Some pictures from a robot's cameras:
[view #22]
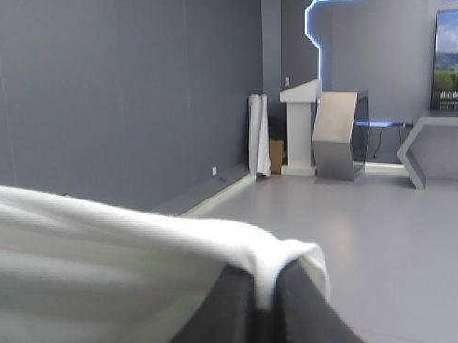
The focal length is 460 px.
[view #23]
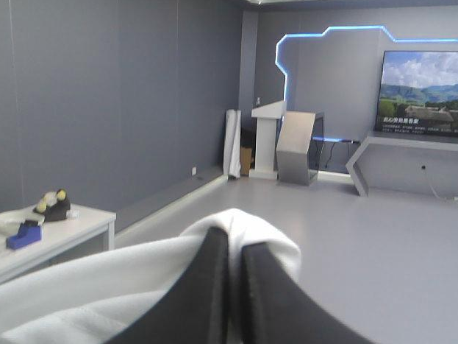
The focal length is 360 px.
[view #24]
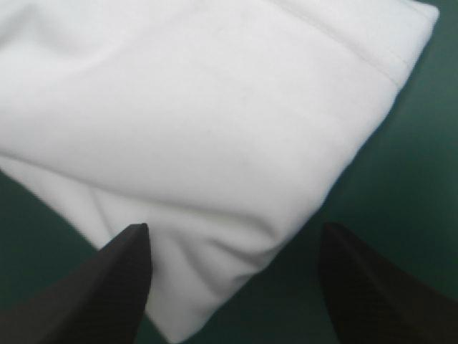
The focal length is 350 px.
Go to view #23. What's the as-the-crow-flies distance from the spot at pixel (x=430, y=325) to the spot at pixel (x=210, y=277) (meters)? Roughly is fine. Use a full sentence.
The distance of the spot at pixel (x=430, y=325) from the spot at pixel (x=210, y=277) is about 2.6 m.
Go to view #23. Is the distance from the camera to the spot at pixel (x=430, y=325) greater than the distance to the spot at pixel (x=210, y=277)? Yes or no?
Yes
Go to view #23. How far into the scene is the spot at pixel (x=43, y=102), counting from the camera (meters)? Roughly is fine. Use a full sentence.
In camera coordinates, the spot at pixel (x=43, y=102) has a depth of 2.6 m.
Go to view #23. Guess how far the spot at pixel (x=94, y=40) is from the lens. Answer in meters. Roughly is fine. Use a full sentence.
The spot at pixel (x=94, y=40) lies at roughly 3.0 m from the camera.
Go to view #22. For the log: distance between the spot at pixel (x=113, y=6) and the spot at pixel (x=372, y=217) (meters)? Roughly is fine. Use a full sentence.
A straight line from the spot at pixel (x=113, y=6) to the spot at pixel (x=372, y=217) would be 2.8 m long.
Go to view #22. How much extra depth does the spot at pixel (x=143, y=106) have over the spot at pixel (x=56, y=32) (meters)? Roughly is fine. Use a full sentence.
Measured from the camera, the spot at pixel (x=143, y=106) sits behind the spot at pixel (x=56, y=32) by 0.9 m.
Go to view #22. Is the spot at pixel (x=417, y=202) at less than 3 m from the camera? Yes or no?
No
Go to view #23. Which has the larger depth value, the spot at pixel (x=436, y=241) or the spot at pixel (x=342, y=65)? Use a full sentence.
Between the spot at pixel (x=436, y=241) and the spot at pixel (x=342, y=65), the more distant from the lens is the spot at pixel (x=342, y=65).
